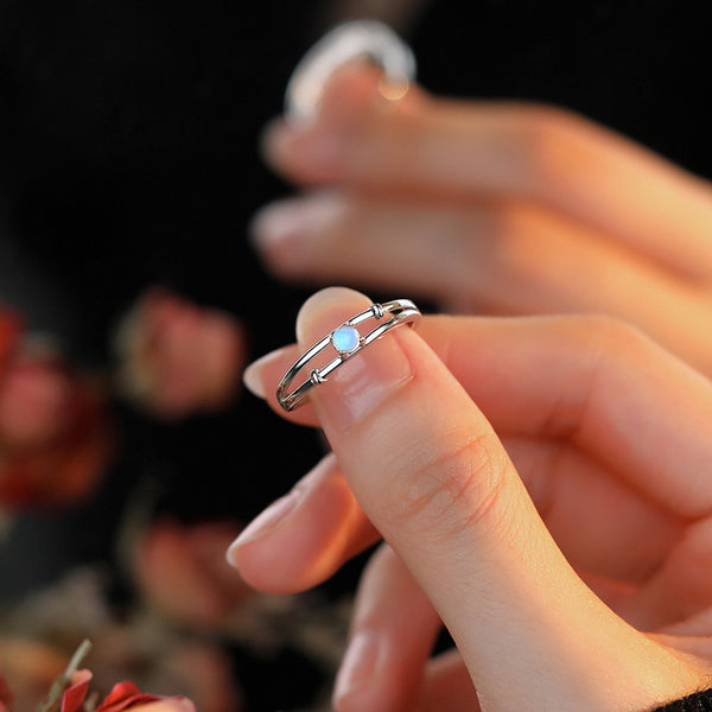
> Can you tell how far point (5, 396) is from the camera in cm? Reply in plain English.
The image puts point (5, 396) at a depth of 21.4cm.
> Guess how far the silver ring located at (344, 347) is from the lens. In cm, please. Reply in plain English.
The camera sees the silver ring located at (344, 347) at a depth of 15.0cm.
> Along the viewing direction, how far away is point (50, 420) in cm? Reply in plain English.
In camera coordinates, point (50, 420) has a depth of 22.5cm.
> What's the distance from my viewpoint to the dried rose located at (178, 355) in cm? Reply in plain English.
The camera's distance to the dried rose located at (178, 355) comes out to 24.2cm.
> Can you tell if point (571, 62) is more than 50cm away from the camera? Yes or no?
no
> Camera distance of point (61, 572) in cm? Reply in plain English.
Point (61, 572) appears at a camera distance of 22.3cm.
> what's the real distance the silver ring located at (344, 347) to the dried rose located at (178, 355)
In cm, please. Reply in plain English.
The 3D distance between the silver ring located at (344, 347) and the dried rose located at (178, 355) comes to 9.7cm.
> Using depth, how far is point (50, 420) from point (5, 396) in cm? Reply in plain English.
The direct distance between point (50, 420) and point (5, 396) works out to 1.2cm.
